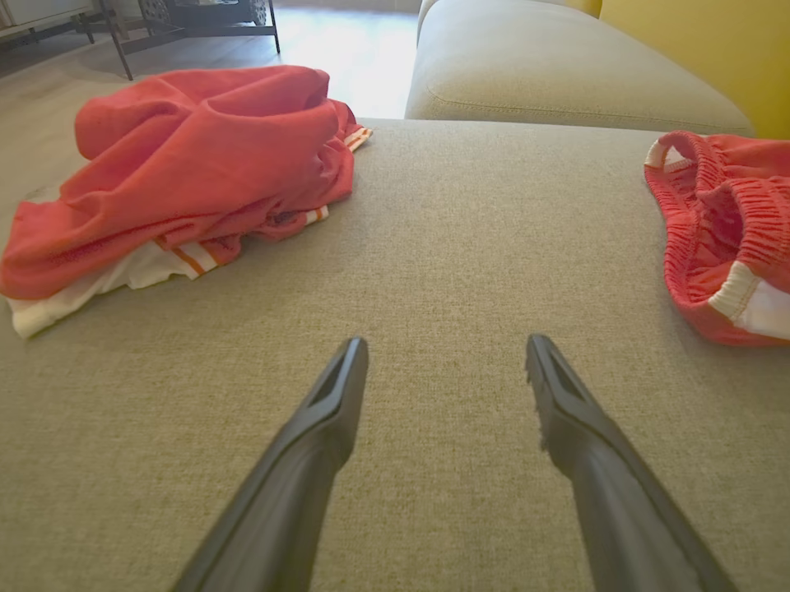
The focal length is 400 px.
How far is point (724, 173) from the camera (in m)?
0.250
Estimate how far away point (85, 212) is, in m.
0.175
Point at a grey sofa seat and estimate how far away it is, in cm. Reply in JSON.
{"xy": [99, 426], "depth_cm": 15.8}
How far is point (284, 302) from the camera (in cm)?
20.3
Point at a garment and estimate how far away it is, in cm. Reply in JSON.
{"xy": [219, 146], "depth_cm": 18.0}
